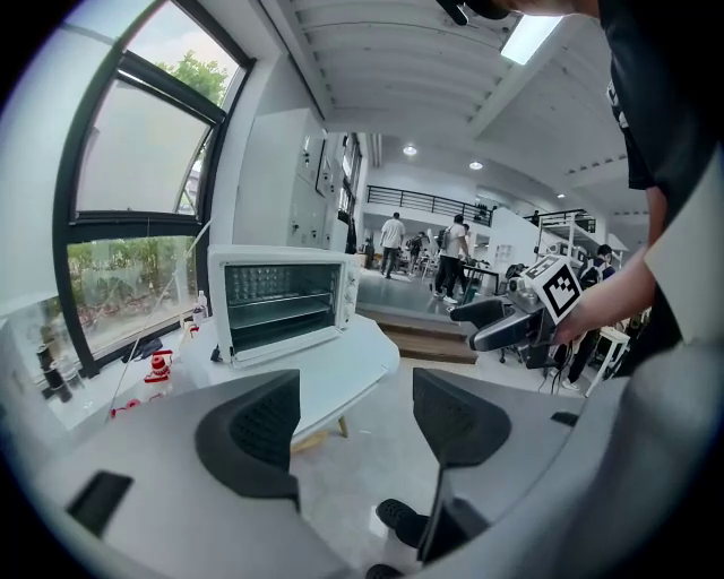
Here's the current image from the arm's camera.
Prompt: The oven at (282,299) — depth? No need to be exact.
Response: 44 centimeters.

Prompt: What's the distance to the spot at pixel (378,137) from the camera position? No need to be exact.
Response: 425 centimeters.

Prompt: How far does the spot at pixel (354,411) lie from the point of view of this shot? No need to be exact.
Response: 100 centimeters.

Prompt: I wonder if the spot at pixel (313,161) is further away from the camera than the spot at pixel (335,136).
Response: No.

